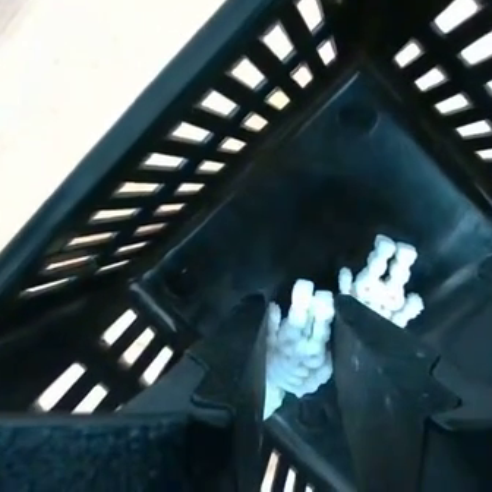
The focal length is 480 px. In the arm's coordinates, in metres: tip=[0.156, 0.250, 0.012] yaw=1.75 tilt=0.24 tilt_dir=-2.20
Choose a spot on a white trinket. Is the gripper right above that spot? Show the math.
White trinket: at (299, 341)
Going straight down, the gripper lands at: (299, 315)
Offset right in the image ≈ 0.000 m
Offset up in the image ≈ -0.006 m
Image right, in the arm's axes = (cos(yaw), sin(yaw)) = (cos(1.75), sin(1.75)) = (-0.178, 0.984)
Image up, in the arm's axes = (-sin(yaw), cos(yaw)) = (-0.984, -0.178)
Move = offset right × image right + offset up × image up = 0.000 × (-0.178, 0.984) + (-0.006) × (-0.984, -0.178) = (0.006, 0.001) m
Target = tip + move = (0.156, 0.250) + (0.006, 0.001) = (0.162, 0.251) m
Length of the move = √(0.006² + 0.001²) = 0.006 m
Lined up (within 0.02 m)? 0.006 < 0.02, so yes
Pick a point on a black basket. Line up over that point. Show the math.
Black basket: at (221, 185)
Going straight down, the gripper lands at: (299, 315)
Offset right in the image ≈ -0.020 m
Offset up in the image ≈ 0.029 m
Image right, in the arm's axes = (cos(yaw), sin(yaw)) = (cos(1.75), sin(1.75)) = (-0.178, 0.984)
Image up, in the arm's axes = (-sin(yaw), cos(yaw)) = (-0.984, -0.178)
Move = offset right × image right + offset up × image up = -0.020 × (-0.178, 0.984) + 0.029 × (-0.984, -0.178) = (-0.025, -0.025) m
Target = tip + move = (0.156, 0.250) + (-0.025, -0.025) = (0.131, 0.225) m
Length of the move = √((-0.025)² + (-0.025)²) = 0.035 m
Already lined up (within 0.02 m)? 0.035 ≥ 0.02, so no
